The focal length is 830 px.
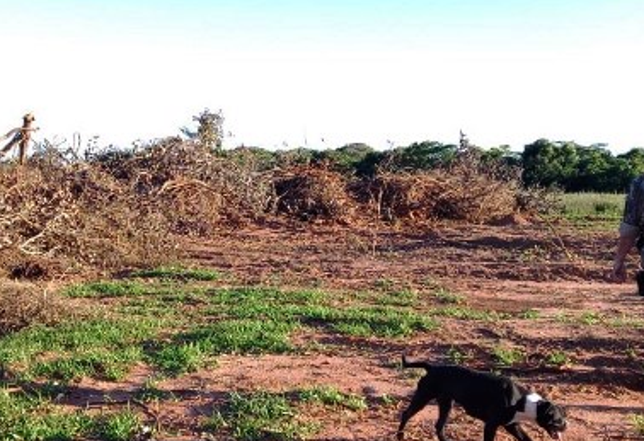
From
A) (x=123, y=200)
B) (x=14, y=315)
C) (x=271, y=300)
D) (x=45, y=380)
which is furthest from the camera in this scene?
(x=123, y=200)

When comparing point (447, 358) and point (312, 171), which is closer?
point (447, 358)

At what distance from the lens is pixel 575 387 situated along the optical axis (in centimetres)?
613

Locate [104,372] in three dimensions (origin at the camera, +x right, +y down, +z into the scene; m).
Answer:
(-1.58, 1.10, 6.01)

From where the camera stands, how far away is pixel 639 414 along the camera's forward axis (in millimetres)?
5592

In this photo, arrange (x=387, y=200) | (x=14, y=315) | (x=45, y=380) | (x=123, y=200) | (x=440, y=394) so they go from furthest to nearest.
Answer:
1. (x=387, y=200)
2. (x=123, y=200)
3. (x=14, y=315)
4. (x=45, y=380)
5. (x=440, y=394)

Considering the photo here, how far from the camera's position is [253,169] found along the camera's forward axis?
19567mm

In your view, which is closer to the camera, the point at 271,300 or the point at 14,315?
the point at 14,315

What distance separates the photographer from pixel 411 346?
7254 millimetres

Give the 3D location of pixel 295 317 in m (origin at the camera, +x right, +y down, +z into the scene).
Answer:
(-0.27, 0.94, 8.18)

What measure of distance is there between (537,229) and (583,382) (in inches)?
485

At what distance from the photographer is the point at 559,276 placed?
1188cm

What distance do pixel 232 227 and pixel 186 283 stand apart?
276 inches

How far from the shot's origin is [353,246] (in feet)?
49.6

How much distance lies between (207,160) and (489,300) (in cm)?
937

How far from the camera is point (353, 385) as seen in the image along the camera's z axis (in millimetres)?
5979

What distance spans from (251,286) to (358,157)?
19.2 meters

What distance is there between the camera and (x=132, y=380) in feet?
19.4

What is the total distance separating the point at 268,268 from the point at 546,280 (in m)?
3.82

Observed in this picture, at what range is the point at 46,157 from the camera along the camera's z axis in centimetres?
1352

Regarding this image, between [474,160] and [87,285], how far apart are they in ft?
44.2

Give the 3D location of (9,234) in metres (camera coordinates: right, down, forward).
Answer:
(-3.84, 0.17, 9.96)

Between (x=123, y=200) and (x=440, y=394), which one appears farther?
(x=123, y=200)
